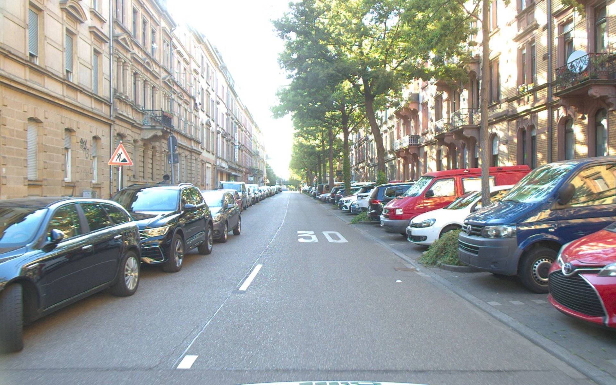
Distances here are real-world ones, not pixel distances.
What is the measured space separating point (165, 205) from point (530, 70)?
734 inches

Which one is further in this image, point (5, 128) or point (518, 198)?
point (5, 128)

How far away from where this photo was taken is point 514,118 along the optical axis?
25296mm

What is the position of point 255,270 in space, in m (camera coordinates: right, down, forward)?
(-1.10, 1.50, 9.97)

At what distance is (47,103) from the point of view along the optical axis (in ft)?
62.5

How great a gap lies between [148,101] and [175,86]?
7816 millimetres

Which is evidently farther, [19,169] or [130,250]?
[19,169]

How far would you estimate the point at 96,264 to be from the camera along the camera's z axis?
656cm

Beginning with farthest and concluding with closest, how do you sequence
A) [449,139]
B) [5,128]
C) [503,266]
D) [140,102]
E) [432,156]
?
1. [432,156]
2. [449,139]
3. [140,102]
4. [5,128]
5. [503,266]

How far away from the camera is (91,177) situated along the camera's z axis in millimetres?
23123

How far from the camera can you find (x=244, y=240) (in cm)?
1570

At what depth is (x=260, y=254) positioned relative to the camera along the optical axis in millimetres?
12491

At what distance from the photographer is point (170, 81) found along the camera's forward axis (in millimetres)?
36647

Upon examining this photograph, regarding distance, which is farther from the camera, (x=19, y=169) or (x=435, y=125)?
(x=435, y=125)

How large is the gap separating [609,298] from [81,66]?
21957 millimetres

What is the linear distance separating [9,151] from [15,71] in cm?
254

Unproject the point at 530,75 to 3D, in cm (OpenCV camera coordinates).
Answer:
(1006, -502, 2401)

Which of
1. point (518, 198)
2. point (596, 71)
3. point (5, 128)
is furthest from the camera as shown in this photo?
point (596, 71)

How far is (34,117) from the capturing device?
1802 centimetres

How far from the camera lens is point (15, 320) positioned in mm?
4808

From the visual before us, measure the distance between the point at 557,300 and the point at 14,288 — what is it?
233 inches

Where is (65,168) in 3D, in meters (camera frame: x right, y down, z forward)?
(-9.85, -0.79, 20.65)

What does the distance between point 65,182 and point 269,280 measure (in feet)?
48.7
